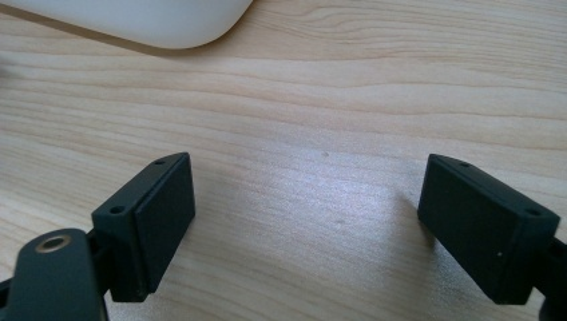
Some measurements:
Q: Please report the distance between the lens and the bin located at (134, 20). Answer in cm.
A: 11 cm
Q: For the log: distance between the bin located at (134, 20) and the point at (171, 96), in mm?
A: 31 mm
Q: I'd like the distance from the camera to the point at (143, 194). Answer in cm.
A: 7 cm
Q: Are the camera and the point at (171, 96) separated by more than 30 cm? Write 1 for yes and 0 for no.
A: 0
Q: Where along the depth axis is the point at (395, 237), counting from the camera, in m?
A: 0.10 m
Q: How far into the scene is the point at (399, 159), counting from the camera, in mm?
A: 112 mm
